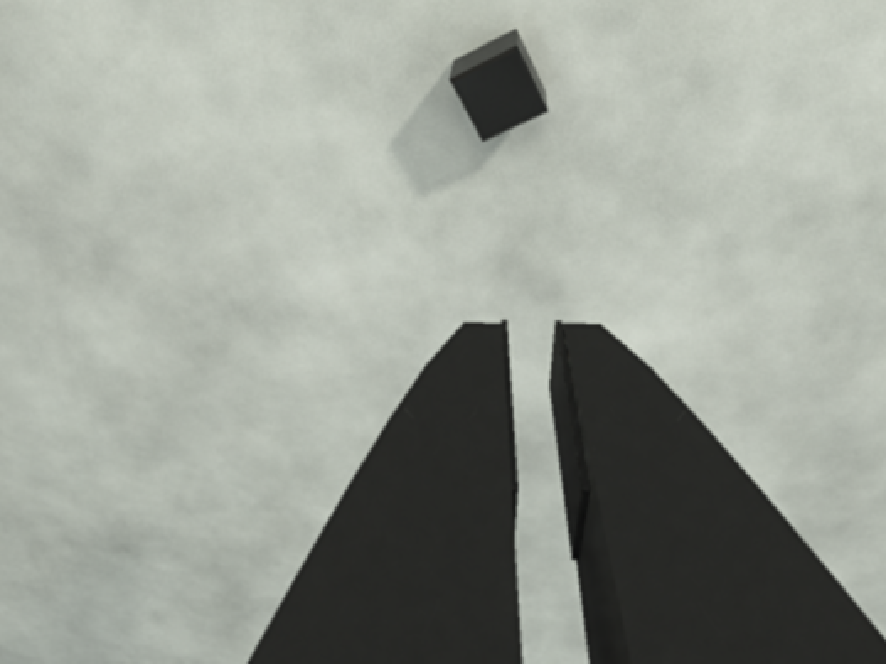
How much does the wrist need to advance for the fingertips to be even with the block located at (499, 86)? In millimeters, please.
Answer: Roughly 137 millimeters ahead of the tips.
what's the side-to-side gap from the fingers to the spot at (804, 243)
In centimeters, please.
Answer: Something like 12.9 centimeters right.
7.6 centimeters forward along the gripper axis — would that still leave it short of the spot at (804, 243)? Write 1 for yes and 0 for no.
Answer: 1
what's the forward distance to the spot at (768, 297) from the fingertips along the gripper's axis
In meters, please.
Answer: Around 0.155 meters forward.
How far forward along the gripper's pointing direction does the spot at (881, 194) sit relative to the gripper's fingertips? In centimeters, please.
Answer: 15.5 centimeters forward.
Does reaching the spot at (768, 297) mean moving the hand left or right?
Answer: I'd say right.
